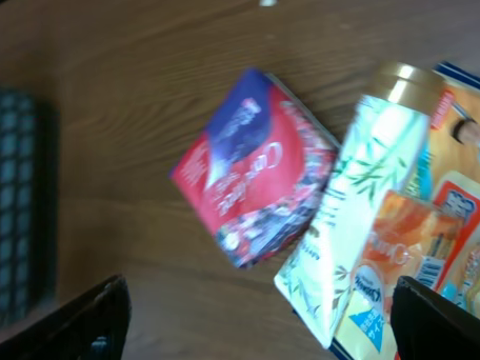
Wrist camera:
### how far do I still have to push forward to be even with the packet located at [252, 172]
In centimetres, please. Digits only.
17.2

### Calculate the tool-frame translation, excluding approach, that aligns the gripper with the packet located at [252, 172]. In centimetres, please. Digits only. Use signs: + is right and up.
(-0.7, -4.3)

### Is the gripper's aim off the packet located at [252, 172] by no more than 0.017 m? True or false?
False

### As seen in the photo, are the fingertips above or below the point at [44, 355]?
Above

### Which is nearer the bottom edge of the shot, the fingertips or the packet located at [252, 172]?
The fingertips

